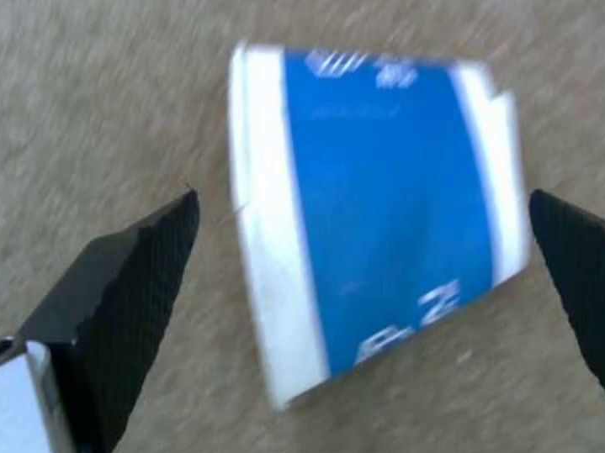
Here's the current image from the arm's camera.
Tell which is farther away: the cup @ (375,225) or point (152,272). the cup @ (375,225)
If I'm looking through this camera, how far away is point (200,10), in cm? 19.2 cm
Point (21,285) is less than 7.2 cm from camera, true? no
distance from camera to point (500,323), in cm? 16.8 cm
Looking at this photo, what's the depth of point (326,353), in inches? 5.8 in
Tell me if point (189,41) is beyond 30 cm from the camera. no
